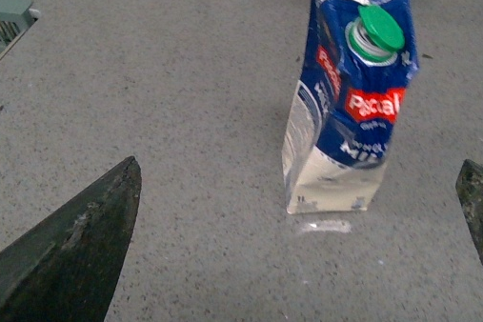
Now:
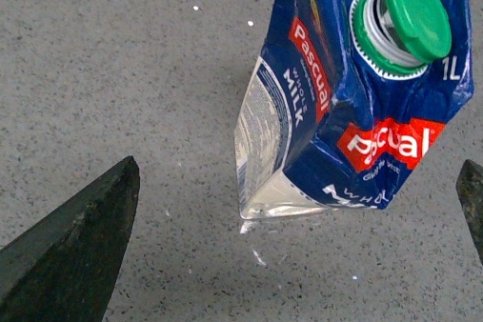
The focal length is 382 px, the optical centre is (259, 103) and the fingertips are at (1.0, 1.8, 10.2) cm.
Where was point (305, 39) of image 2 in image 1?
[326, 58]
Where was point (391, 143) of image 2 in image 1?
[379, 110]
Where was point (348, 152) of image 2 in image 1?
[350, 110]
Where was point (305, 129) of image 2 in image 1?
[328, 113]
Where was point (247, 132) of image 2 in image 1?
[291, 145]
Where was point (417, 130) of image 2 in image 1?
[390, 95]
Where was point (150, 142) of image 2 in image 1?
[218, 158]
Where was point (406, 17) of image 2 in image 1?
[371, 26]
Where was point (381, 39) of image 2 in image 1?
[363, 42]
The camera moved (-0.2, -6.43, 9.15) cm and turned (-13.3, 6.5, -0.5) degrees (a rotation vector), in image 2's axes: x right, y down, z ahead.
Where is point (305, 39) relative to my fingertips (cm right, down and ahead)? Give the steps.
Same point in image 1: (326, 58)
Lens distortion: small
With the camera's turn undone = (326, 58) rotated by (13.3, -6.5, 0.5) degrees = (285, -35)
Shift in y = -35 - 39 = -74 px
Pixels from centre = -35 - 103 = -138 px
Depth = (focal length * move down - pixels from centre * move ahead) / shift = (382 * (-6.43) - (-138) * 9.15) / (-74) = (-2456.26 - (-1262.7)) / (-74) = -1193.56 / (-74) = 16.1 cm
Right of the camera = (x - centre x) * depth / focal length = (305 - 259) * 16.1 / 382 = 1.9 cm
Down from the camera = (y - centre y) * depth / focal length = (39 - 103) * 16.1 / 382 = -2.7 cm
From the fingertips = (right, down, depth) - fingertips = (1.9, -2.7, 16.1) - (1.0, 1.8, 10.2) = (0.9, -4.5, 5.9) cm
Would closing now pinch that exact spot? no
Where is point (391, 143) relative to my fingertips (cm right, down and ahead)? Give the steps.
Same point in image 1: (379, 110)
Lens distortion: small
With the camera's turn undone = (379, 110) rotated by (13.3, -6.5, 0.5) degrees = (335, 22)
Shift in y = 22 - 143 = -121 px
Pixels from centre = 22 - 103 = -81 px
Depth = (focal length * move down - pixels from centre * move ahead) / shift = (382 * (-6.43) - (-81) * 9.15) / (-121) = (-2456.26 - (-741.15)) / (-121) = -1715.11 / (-121) = 14.2 cm
Right of the camera = (x - centre x) * depth / focal length = (391 - 259) * 14.2 / 382 = 4.9 cm
Down from the camera = (y - centre y) * depth / focal length = (143 - 103) * 14.2 / 382 = 1.5 cm
From the fingertips = (right, down, depth) - fingertips = (4.9, 1.5, 14.2) - (1.0, 1.8, 10.2) = (3.9, -0.3, 4.0) cm
Would closing now pinch that exact spot? no
